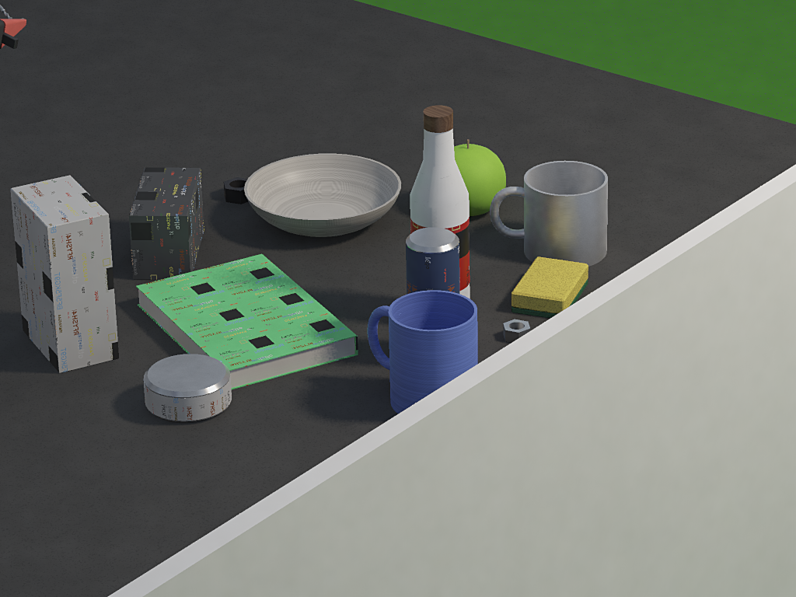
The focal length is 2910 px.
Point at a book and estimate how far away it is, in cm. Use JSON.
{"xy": [247, 319], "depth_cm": 297.2}
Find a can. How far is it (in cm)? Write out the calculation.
Position in the image: (187, 388)
Edge pixels: (144, 388), (230, 388)
Size in the image = 230 − 144 = 86 px
Real size ≈ 8.4 cm
Distance = focal length × real size ÷ size in the image = 2910 × 8.4 ÷ 86 = 284.2 cm
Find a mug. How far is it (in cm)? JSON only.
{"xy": [425, 343], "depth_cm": 278.3}
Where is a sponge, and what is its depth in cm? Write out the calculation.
Position in the image: (549, 287)
Edge pixels: (517, 283), (581, 292)
Size in the image = √((581 − 517)² + (292 − 283)²) = 65 px
Real size ≈ 6.9 cm
Distance = focal length × real size ÷ size in the image = 2910 × 6.9 ÷ 65 = 308.9 cm
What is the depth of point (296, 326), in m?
2.958
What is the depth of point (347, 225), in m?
3.146
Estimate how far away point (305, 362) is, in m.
2.922
